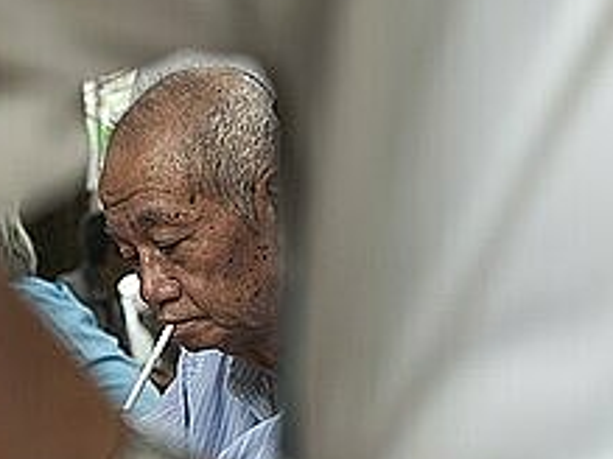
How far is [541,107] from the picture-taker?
0.53m

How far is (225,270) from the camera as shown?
2.83 m

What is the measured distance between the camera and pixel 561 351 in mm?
537

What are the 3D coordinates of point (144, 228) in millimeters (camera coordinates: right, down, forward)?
(-227, -2, 2927)

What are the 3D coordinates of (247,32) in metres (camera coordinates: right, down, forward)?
(-0.02, -0.05, 0.56)

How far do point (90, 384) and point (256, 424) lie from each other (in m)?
2.27

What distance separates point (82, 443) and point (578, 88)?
0.50ft

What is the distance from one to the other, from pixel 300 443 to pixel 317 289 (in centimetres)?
6

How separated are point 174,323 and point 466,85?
236 centimetres

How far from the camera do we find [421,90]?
544 millimetres

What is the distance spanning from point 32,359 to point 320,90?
11 cm

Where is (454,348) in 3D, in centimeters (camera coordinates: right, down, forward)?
(4, 3, 55)

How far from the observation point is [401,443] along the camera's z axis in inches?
21.9

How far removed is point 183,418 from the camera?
2911 millimetres

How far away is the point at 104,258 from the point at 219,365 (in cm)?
131

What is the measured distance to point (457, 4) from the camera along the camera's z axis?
54cm

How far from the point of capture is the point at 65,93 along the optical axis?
501 millimetres

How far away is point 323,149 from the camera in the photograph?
562mm
